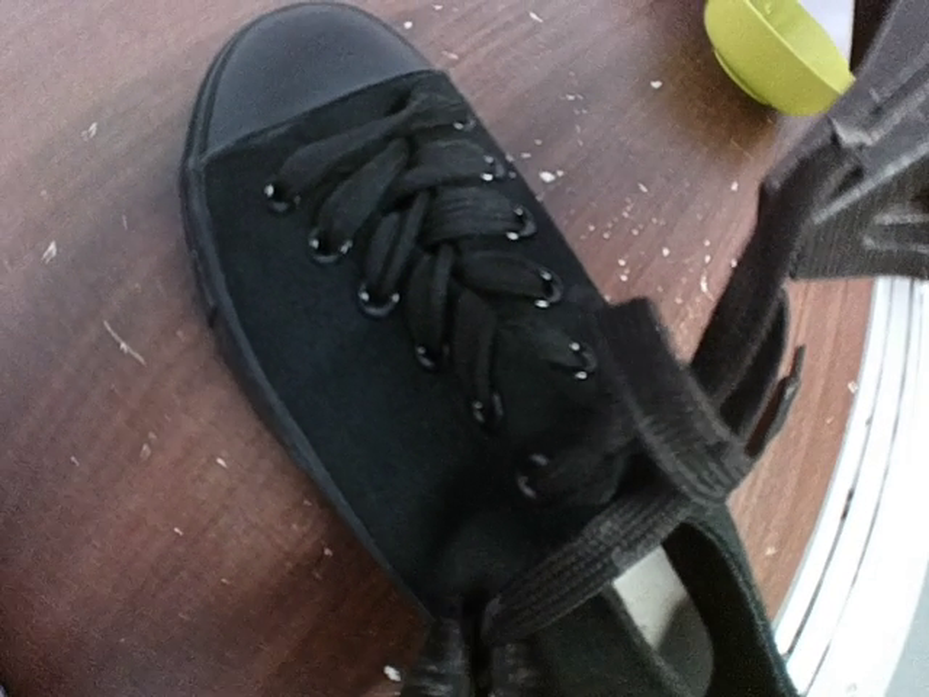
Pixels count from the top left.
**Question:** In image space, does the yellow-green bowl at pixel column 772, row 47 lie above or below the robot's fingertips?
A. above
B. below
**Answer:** A. above

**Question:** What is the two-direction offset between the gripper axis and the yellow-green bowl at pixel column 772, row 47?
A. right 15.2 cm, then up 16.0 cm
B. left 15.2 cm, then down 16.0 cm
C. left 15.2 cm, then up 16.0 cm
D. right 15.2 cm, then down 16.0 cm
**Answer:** A. right 15.2 cm, then up 16.0 cm

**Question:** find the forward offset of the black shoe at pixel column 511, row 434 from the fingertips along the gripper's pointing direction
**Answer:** 0.8 cm

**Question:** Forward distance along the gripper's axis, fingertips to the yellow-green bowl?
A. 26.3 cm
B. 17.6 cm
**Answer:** B. 17.6 cm

